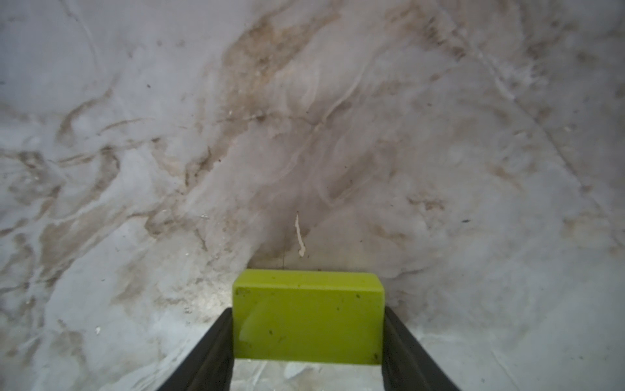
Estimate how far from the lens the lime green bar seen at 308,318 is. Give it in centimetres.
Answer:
8 centimetres
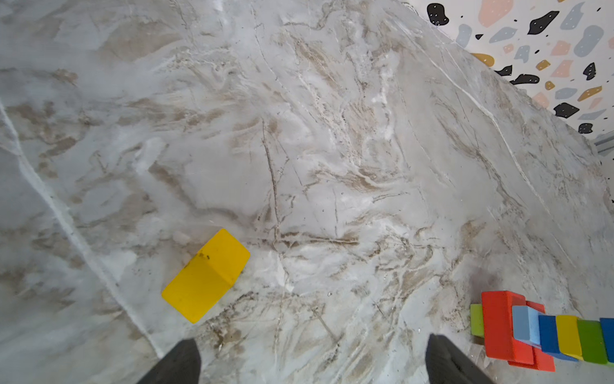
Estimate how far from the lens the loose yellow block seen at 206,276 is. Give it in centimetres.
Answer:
18 centimetres
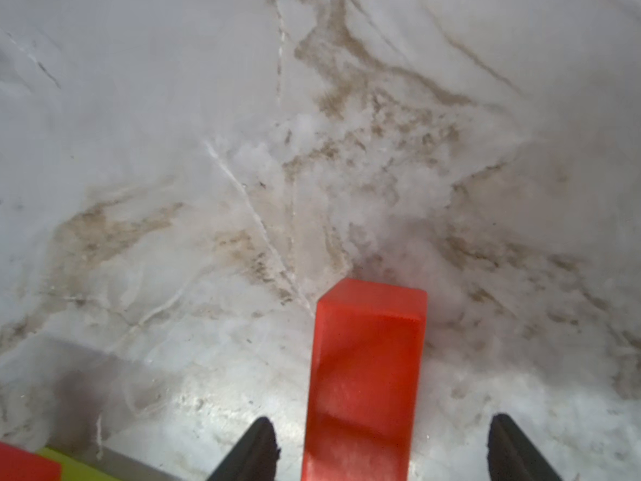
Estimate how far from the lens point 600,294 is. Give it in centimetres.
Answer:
10 centimetres
